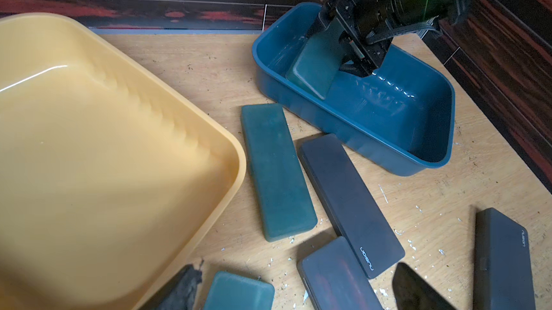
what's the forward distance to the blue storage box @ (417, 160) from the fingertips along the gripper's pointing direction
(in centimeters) around 20.1 centimeters
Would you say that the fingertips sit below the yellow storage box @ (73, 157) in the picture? yes
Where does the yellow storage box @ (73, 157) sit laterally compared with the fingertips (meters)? 0.262 meters to the left
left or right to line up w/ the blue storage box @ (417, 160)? right
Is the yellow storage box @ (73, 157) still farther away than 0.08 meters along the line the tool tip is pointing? yes
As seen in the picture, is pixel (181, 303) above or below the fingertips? below
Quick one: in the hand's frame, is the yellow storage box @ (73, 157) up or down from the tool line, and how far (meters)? 0.035 meters down
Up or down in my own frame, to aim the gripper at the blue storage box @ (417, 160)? down
